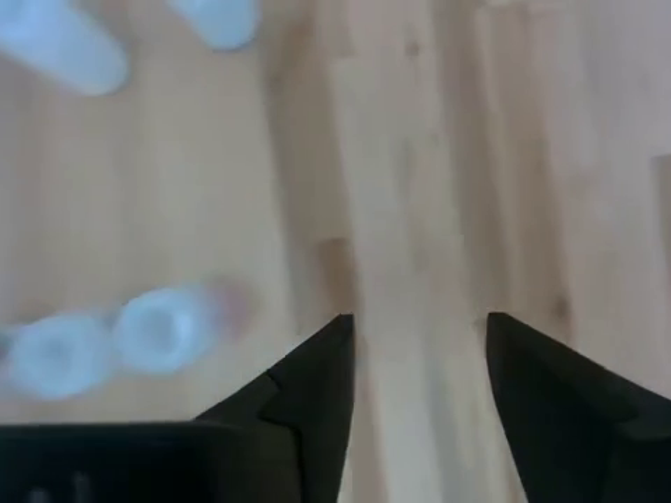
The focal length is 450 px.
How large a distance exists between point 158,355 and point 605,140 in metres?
0.370

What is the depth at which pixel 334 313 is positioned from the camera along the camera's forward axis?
38.1cm

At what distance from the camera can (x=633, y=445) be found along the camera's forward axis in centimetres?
5.0

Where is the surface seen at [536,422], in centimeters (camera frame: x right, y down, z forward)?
(3.5, 3.0, 7.6)

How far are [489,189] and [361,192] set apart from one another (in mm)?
108

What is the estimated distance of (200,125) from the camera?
0.791 ft

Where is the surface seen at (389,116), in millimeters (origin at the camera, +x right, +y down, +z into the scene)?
(46, -113, 379)

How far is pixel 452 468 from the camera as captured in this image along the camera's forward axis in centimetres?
37.0

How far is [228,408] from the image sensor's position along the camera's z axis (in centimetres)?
6.5

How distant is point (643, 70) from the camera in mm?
358

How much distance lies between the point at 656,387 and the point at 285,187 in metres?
0.354

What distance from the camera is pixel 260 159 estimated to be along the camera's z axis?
23.8 cm

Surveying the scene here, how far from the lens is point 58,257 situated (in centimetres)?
24.7

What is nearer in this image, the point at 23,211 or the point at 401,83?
the point at 23,211

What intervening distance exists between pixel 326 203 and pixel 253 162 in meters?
0.148

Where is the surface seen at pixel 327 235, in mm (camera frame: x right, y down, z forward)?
(-5, -13, 382)

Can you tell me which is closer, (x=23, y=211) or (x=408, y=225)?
(x=23, y=211)

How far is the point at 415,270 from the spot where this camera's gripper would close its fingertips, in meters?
0.271

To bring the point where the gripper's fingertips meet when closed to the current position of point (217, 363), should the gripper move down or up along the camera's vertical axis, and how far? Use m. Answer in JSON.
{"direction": "down", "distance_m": 0.038}

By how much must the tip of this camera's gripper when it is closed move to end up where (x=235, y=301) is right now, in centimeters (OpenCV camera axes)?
(-7.1, 0.5, 13.0)

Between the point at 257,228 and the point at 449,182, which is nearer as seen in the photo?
the point at 257,228

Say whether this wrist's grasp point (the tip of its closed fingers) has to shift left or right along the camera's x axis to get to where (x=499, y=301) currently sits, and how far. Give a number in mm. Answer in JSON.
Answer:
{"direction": "right", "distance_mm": 117}

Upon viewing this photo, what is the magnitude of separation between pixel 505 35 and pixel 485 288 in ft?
0.702

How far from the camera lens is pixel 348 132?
382mm

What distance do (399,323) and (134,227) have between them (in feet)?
0.711
